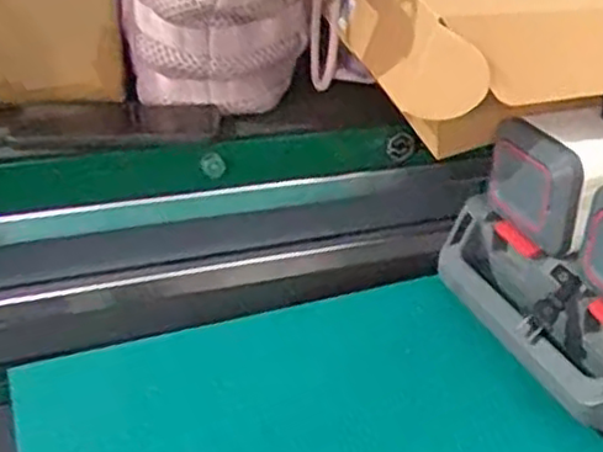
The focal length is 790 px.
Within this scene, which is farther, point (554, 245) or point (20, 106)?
point (20, 106)

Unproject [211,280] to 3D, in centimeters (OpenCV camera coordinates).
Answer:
(-8.2, 5.1, 77.8)

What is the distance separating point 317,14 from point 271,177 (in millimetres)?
155

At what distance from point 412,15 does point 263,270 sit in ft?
0.962

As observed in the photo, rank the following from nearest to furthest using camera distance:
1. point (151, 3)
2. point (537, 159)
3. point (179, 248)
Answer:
point (537, 159) → point (151, 3) → point (179, 248)

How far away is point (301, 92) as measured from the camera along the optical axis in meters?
0.774

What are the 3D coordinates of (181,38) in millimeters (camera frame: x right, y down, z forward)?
(-95, -154, 676)

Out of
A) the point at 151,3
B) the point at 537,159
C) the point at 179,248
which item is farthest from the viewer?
the point at 179,248

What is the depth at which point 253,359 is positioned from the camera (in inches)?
27.31

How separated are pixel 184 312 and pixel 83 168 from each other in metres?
0.182

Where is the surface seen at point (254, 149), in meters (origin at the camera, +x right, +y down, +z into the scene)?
(-0.038, -0.066, 0.700)

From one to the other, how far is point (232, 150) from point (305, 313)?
152 mm

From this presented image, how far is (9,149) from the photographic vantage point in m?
0.645

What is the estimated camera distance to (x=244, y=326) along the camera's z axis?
0.687 m

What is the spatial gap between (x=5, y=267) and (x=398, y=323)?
12.92 inches

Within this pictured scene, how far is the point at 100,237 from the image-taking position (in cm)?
71.5

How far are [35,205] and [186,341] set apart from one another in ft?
0.525

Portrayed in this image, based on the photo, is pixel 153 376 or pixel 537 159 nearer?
pixel 537 159

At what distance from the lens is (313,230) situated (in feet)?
2.592

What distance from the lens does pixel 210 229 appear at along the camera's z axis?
2.452 ft

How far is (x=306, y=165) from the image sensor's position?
736 millimetres

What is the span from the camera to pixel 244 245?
2.532 feet

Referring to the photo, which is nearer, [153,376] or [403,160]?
[153,376]
